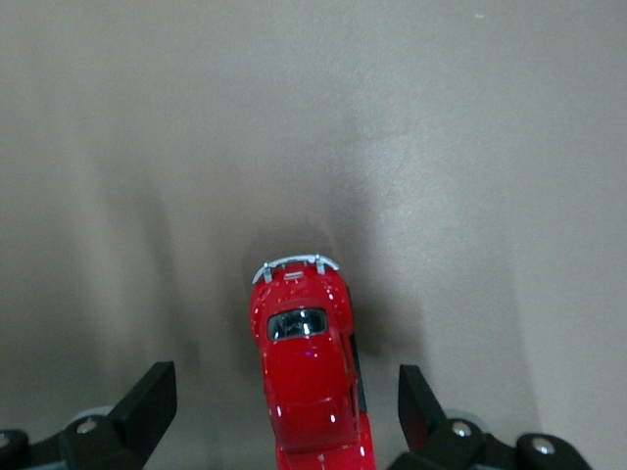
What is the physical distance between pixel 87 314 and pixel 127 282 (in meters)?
0.03

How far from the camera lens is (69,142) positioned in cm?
18.0

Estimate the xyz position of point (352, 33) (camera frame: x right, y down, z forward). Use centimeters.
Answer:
(1.7, -9.3, 17.3)

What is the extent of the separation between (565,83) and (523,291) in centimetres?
9.8

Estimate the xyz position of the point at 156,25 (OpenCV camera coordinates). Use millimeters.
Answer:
(-74, -98, 174)

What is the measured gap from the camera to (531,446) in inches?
3.77

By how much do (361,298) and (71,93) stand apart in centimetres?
16.9

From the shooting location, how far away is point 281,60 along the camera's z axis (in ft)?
0.57

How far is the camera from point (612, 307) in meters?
0.18

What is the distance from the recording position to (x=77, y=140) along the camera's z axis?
18.0 centimetres

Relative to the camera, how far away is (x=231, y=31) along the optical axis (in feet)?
0.57

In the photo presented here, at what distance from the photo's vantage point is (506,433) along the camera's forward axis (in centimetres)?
18.8

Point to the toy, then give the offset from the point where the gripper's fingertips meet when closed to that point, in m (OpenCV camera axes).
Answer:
[309,376], offset (0.008, -0.008, -0.024)

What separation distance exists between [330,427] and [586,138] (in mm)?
171

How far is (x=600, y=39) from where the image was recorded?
0.559ft
